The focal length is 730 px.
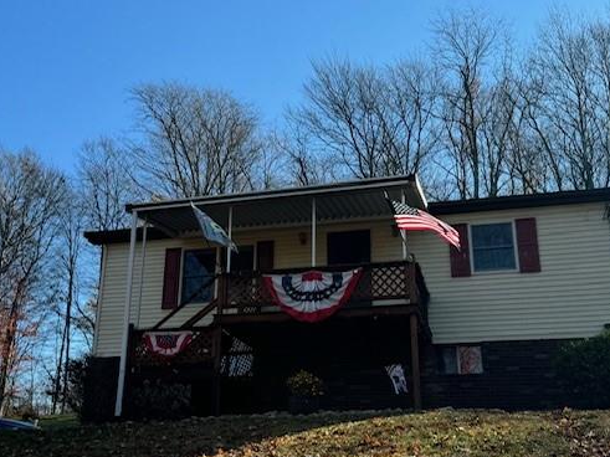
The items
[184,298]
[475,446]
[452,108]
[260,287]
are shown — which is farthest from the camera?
[452,108]

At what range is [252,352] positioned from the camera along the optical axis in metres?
16.8

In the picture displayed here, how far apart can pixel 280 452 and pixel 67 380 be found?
11893 millimetres

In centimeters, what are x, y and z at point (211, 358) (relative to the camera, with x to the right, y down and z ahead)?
(-189, 263, 1471)

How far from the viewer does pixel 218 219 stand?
57.5 feet

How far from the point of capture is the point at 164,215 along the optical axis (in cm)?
1716

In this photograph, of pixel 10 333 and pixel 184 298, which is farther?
pixel 10 333

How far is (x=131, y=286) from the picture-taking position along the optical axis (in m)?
16.2

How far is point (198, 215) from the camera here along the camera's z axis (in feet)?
48.6

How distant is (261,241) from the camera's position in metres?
18.1

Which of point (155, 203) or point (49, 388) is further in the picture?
point (49, 388)

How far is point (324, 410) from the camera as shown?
15.9m

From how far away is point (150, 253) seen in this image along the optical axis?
18778 mm

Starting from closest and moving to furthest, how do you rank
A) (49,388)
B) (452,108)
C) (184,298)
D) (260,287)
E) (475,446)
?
(475,446), (260,287), (184,298), (452,108), (49,388)

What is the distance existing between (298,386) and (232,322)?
6.24ft

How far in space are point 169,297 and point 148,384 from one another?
2.77 metres

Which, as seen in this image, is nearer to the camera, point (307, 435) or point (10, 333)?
point (307, 435)

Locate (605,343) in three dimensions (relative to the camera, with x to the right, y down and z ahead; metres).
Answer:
(5.48, 2.10, 13.38)

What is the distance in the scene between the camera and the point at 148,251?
742 inches

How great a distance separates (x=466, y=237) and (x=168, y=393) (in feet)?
24.9

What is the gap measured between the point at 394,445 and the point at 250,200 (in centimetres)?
738

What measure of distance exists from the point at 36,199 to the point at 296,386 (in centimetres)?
2195

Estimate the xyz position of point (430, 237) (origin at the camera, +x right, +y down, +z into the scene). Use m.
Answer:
(2.94, 0.22, 17.17)
